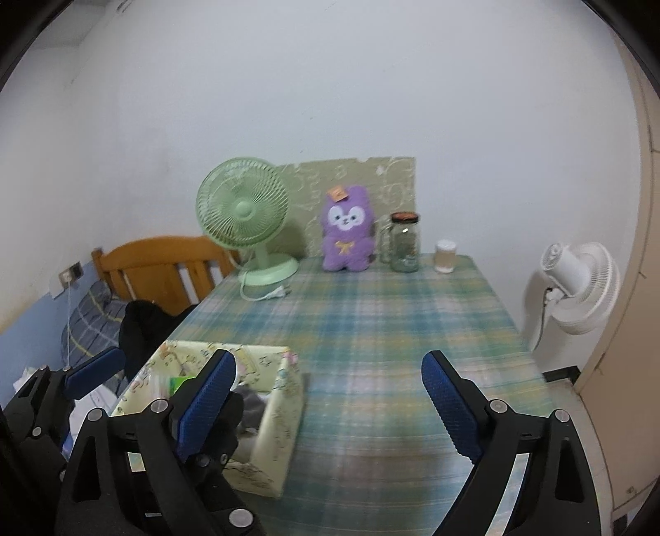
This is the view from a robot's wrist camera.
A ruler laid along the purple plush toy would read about 22.0cm.
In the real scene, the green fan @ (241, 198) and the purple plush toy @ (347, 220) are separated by 26.2cm, point to point.
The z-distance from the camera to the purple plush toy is 62.0cm.
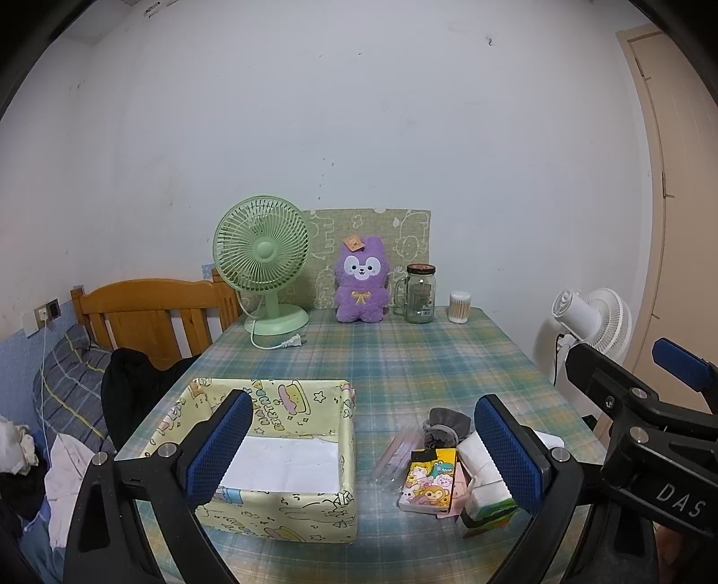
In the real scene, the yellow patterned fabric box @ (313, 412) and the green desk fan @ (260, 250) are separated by 35.9cm, point to point.
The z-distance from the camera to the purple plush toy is 68.2cm.
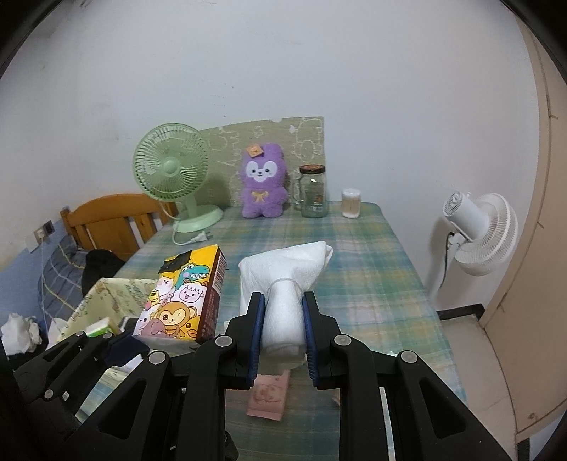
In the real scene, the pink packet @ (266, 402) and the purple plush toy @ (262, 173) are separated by 54.9cm, point to point.
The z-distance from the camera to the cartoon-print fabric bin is 29.3cm.
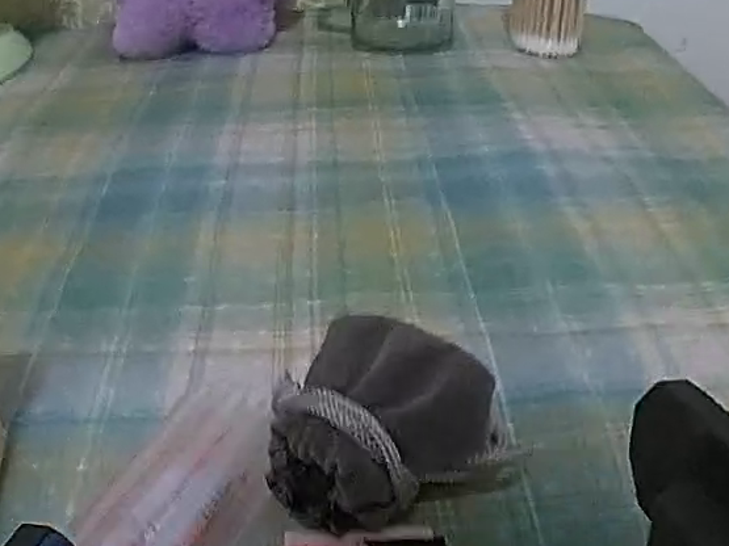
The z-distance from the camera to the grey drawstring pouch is 20.4cm.
